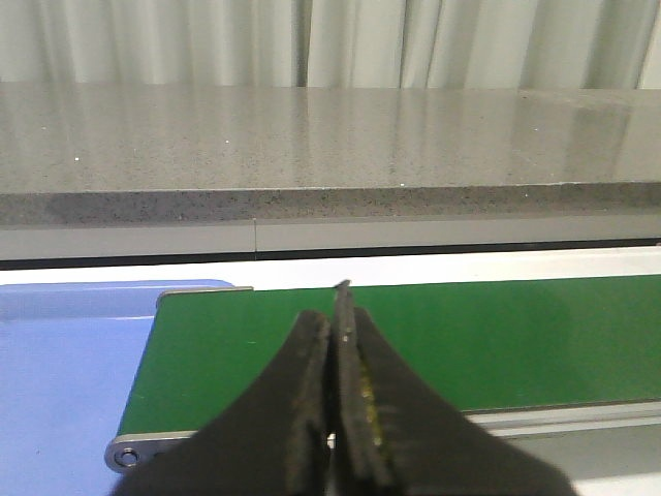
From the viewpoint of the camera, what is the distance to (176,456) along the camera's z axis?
2.45 inches

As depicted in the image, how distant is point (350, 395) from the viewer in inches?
3.15

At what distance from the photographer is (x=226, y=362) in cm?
35.9

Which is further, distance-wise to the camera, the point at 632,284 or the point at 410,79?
the point at 410,79

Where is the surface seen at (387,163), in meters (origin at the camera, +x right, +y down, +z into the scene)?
(0.075, -0.082, 0.675)

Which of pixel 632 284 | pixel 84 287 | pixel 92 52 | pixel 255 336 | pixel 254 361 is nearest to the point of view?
pixel 254 361

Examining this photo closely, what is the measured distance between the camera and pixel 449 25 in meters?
1.114

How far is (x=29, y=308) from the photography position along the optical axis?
0.491 m

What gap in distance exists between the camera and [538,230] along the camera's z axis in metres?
0.650

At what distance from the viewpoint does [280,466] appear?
60 mm

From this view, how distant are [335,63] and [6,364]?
89.9 cm

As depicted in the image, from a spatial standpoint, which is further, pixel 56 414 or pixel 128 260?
pixel 128 260

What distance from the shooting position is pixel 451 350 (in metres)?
0.376

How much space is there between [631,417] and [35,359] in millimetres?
473

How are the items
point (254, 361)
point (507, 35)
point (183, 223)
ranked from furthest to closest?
point (507, 35), point (183, 223), point (254, 361)

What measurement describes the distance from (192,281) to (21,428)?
0.188 metres

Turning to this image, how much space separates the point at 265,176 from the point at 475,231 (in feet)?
0.888

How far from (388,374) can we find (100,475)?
1.133 ft

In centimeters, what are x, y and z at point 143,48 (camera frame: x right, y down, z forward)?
(-39.5, -37.1, 107.0)

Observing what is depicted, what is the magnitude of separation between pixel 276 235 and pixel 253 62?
642 millimetres

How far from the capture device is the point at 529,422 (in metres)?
0.333

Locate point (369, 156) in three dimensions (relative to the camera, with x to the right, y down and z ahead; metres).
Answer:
(0.053, -0.095, 0.702)

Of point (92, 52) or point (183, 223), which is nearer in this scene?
point (183, 223)
